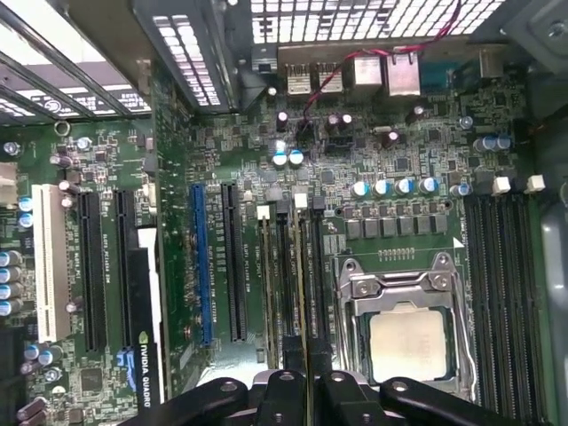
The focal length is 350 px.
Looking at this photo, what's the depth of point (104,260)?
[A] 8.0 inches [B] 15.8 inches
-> A
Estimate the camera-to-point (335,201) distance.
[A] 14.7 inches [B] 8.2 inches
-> B
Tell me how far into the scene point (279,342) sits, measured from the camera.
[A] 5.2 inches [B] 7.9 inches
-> B
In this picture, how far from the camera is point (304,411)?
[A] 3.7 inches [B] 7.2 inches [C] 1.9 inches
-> A
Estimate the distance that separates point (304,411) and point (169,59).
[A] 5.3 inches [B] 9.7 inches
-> A
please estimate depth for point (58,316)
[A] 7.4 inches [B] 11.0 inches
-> A
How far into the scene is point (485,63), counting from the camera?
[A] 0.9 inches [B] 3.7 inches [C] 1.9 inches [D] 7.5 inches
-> D
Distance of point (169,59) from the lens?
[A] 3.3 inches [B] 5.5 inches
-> B
